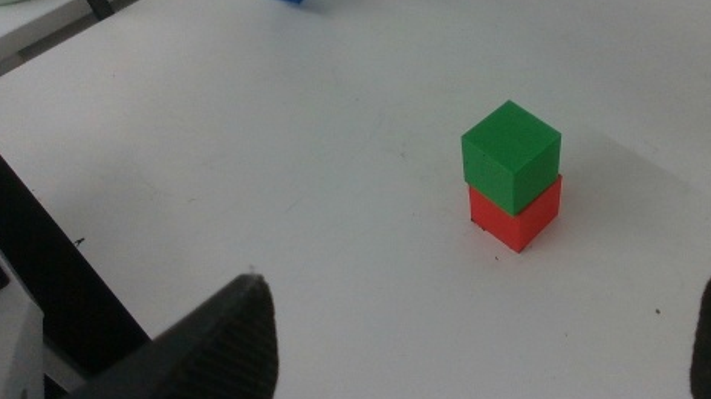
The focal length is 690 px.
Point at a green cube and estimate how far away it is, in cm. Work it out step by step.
Location: (512, 144)
Edge pixels: (472, 128), (550, 185)
Size in pixels = √((550 - 472)² + (185 - 128)²) = 97 px
Physical size ≈ 7.1 cm
Depth = focal length · physical size / size in pixels = 690 · 7.1 / 97 = 50.5 cm
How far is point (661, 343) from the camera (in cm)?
47.7
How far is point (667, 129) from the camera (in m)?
0.61
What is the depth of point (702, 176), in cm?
57.2
